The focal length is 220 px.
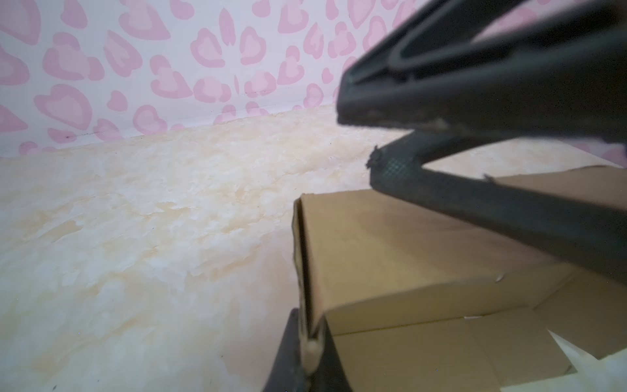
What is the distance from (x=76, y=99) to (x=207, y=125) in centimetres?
21.8

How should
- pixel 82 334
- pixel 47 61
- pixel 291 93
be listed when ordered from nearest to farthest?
pixel 82 334
pixel 47 61
pixel 291 93

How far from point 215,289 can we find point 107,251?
14.0cm

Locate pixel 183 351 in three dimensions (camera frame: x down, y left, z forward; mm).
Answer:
(121, 102, 182)

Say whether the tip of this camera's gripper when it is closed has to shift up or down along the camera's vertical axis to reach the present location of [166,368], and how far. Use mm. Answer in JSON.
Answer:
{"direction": "down", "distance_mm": 78}

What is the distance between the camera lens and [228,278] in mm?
228

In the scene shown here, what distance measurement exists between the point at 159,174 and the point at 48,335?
217 millimetres

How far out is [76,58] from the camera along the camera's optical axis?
1.202ft

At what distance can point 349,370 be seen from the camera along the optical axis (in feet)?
0.514

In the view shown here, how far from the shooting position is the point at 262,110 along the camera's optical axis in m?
0.532

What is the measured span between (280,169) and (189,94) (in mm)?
277

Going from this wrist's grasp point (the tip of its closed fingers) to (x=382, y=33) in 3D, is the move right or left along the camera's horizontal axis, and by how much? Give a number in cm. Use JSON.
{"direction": "right", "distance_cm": 19.4}

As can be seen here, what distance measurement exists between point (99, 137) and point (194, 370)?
1.558 feet

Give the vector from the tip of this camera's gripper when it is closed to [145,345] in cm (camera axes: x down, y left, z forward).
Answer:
(6.8, 13.6, 8.9)

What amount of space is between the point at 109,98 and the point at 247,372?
1.653 feet

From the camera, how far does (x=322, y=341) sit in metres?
0.072

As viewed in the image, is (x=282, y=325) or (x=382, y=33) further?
(x=382, y=33)

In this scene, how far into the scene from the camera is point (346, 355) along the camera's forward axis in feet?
0.532

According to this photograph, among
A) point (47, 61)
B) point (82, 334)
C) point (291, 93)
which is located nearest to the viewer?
point (82, 334)

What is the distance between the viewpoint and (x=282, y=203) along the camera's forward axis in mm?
307

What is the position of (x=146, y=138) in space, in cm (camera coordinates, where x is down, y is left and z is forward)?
(-10.3, 31.0, 42.6)

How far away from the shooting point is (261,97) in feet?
1.725

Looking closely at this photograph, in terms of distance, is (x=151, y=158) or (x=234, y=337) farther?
(x=151, y=158)

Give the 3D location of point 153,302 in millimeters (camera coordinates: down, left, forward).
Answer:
(96, 145, 209)

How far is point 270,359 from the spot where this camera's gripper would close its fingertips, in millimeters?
116

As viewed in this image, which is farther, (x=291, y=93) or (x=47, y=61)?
(x=291, y=93)

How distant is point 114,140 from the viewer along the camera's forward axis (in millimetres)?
419
